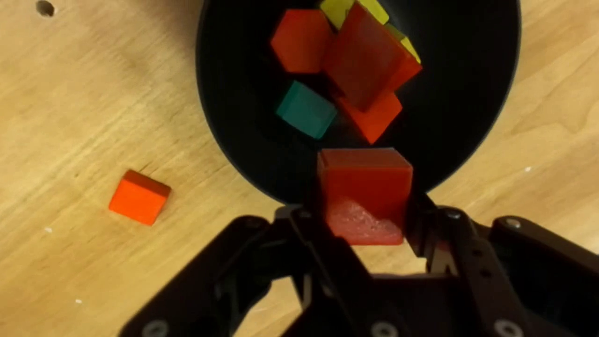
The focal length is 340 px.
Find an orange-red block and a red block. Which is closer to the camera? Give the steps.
Orange-red block: pixel (140, 197), depth ≈ 24.4 cm
Red block: pixel (365, 174), depth ≈ 14.2 cm
Comparison: 14.2 < 24.4
Closer to the camera: red block
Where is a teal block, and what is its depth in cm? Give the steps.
Location: (306, 110)
Opposite edges: (285, 96), (329, 125)
Apparent span = sqrt((329 - 285)^2 + (125 - 96)^2) = 53 px
True span ≈ 3.3 cm
Distance = focal length * true span / apparent span = 340 * 3.3 / 53 = 21.2 cm
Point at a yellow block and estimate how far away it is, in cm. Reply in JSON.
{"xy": [338, 14], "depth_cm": 20.3}
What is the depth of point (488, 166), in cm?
28.8
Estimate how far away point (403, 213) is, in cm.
14.9
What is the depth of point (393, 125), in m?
0.25
